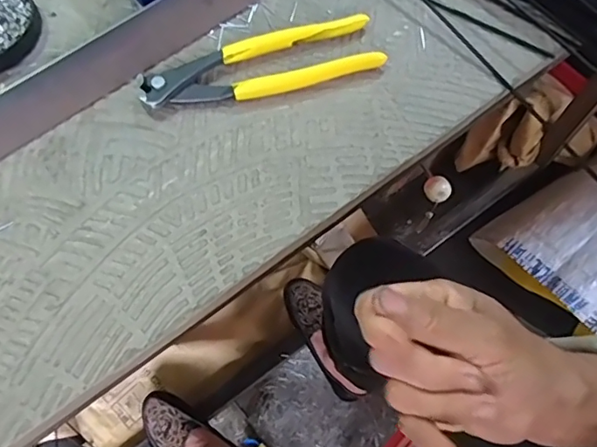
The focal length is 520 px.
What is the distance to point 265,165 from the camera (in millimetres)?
332

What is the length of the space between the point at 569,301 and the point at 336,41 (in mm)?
763

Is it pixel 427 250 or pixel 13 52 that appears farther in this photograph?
pixel 427 250

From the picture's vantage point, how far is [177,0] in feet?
1.181

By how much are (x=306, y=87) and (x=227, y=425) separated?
839 mm

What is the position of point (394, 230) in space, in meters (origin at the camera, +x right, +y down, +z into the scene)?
(0.214, 0.016, 1.184)

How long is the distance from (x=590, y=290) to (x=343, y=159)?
776mm

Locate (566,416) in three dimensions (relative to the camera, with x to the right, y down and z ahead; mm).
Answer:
(134, 97, 273)

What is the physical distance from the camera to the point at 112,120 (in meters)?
0.347

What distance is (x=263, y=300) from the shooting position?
99.1 cm

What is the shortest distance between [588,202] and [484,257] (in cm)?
22.8

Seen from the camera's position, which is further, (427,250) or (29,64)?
(427,250)

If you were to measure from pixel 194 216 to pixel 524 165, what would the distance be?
3.003ft

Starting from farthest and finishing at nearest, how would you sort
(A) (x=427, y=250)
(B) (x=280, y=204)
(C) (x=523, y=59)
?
(A) (x=427, y=250) → (C) (x=523, y=59) → (B) (x=280, y=204)

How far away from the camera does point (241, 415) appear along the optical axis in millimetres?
1031

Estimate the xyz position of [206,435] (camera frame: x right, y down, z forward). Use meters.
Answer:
(-0.147, 0.339, 0.841)

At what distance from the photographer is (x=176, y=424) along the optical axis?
2.784 ft

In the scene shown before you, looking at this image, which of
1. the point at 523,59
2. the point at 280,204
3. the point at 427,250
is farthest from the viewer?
the point at 427,250

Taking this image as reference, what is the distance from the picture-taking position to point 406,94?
0.354 metres

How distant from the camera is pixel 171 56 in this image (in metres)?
0.371

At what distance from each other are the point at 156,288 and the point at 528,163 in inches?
37.21

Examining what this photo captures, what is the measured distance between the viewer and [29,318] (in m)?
0.295

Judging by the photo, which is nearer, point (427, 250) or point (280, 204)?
point (280, 204)
